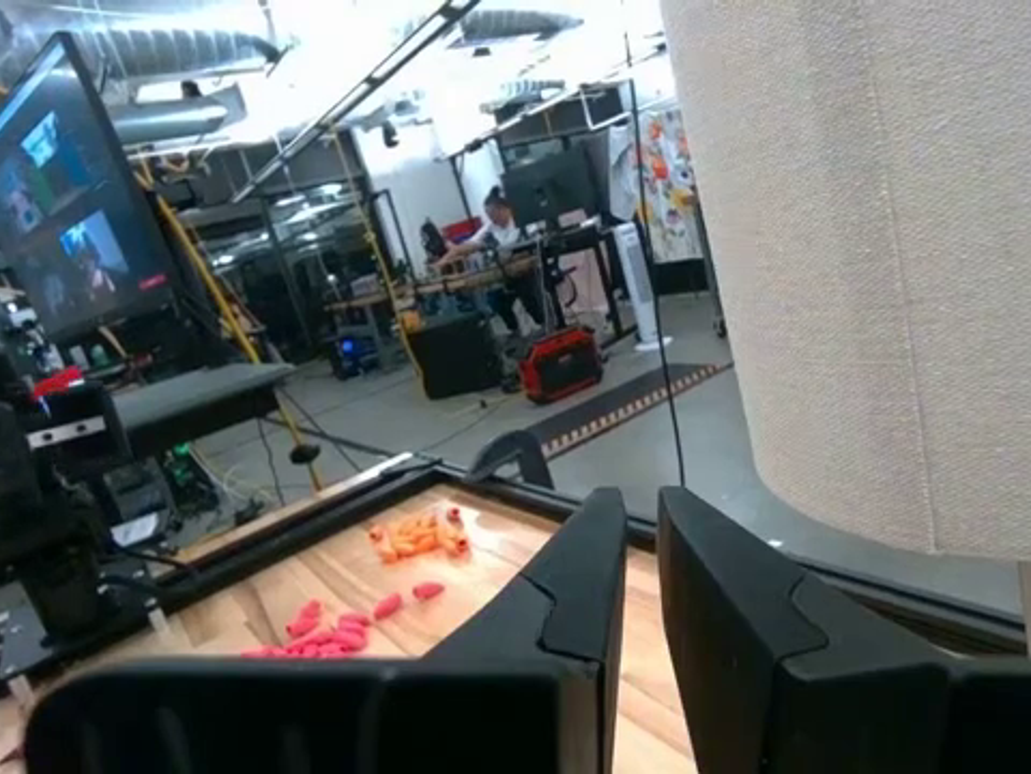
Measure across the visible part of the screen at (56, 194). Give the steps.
True size ≈ 36.4 cm
Opposite edges: (10, 93), (113, 318)
Apparent size = sqrt((113 - 10)^2 + (318 - 93)^2) = 247 px
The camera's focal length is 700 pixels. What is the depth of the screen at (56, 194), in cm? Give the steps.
Depth = focal length * true size / apparent size = 700 * 36.4 / 247 = 103.2 cm
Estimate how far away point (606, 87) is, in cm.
491.2
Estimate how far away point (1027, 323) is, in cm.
12.6
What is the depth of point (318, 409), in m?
5.045
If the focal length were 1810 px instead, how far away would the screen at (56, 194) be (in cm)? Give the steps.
Depth = focal length * true size / apparent size = 1810 * 36.4 / 247 = 266.7 cm
